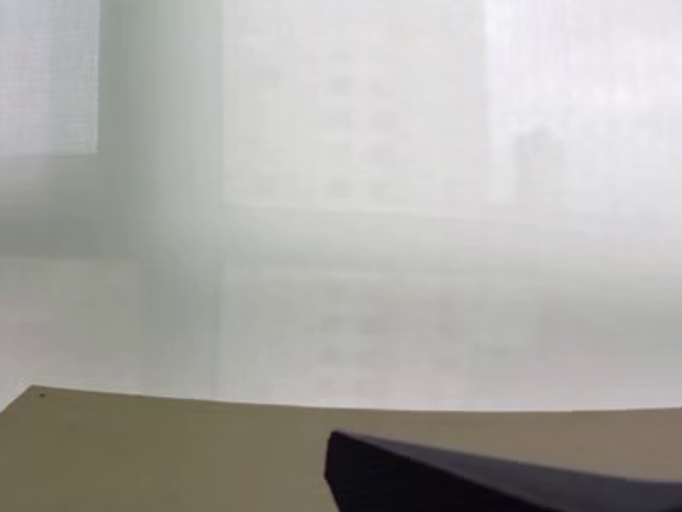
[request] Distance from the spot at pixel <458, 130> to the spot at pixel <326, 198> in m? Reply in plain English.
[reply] Roughly 0.161 m.
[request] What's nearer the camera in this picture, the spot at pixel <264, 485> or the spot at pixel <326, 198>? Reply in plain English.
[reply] The spot at pixel <264, 485> is closer to the camera.
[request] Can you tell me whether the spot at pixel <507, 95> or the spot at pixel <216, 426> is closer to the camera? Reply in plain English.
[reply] The spot at pixel <216, 426>, it seems.
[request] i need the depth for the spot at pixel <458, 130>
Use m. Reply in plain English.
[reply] Somewhere near 0.606 m.
